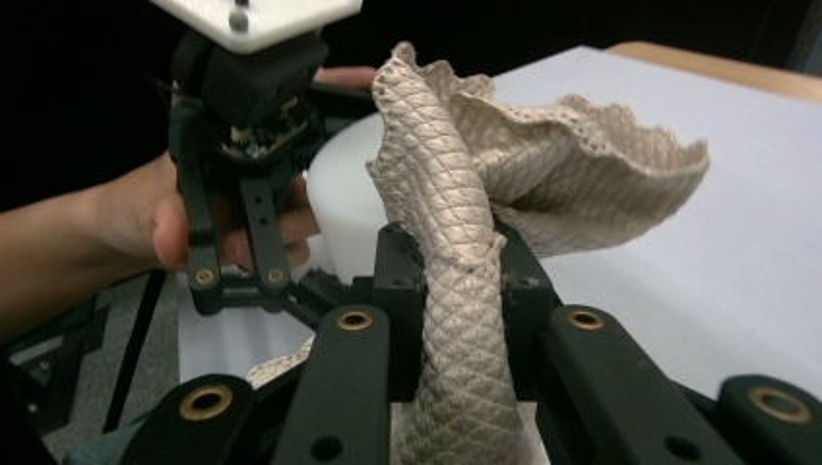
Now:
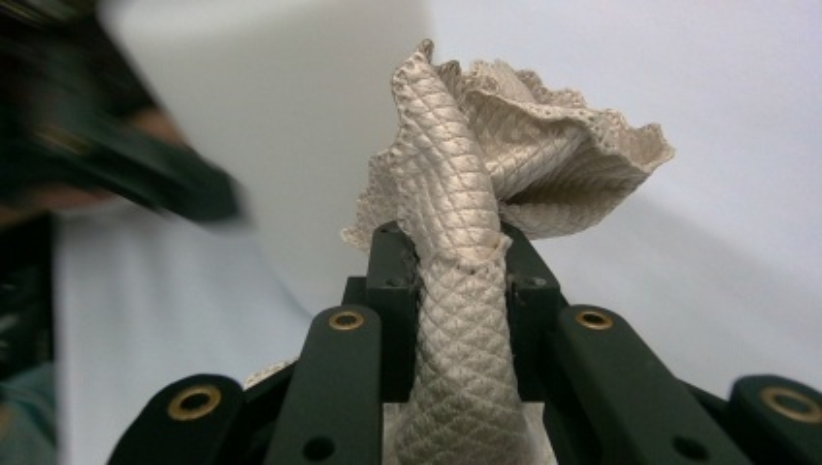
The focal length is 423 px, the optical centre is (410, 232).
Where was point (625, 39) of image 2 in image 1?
[763, 203]
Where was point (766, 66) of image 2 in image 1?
out of view
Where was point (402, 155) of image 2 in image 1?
moved
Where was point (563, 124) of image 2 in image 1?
moved
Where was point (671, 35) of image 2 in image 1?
[817, 207]
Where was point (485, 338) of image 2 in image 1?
moved
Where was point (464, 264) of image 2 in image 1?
moved
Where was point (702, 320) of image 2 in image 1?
out of view
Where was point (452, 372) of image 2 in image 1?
moved
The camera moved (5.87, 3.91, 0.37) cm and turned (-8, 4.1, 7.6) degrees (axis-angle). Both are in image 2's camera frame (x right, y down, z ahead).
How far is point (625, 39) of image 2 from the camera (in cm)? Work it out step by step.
Same point in image 1: (763, 203)
Lens distortion: small
With the camera's turn undone = (763, 203) rotated by (8, -4.1, -7.6) degrees = (712, 102)
Shift in x = 712 - 625 = 87 px
Pixels from centre = 712 - 410 = 302 px
Depth = (focal length * move right - pixels from centre * move ahead) / shift = (423 * 5.87 - 302 * 0.37) / 87 = (2483.01 - 111.74) / 87 = 2371.27 / 87 = 27.3 cm
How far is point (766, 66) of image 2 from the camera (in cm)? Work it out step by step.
Same point in image 1: out of view, so can't triangulate
Depth ≈ 21.9 cm
